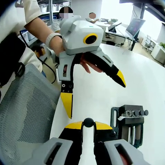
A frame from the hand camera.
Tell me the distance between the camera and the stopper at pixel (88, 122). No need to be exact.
0.11 meters.
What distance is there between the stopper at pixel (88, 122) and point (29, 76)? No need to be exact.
0.19 meters.
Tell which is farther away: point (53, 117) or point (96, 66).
Point (53, 117).
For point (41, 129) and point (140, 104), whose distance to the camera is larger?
Point (140, 104).
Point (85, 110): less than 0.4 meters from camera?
Yes.
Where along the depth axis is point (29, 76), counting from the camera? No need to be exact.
0.17 meters.
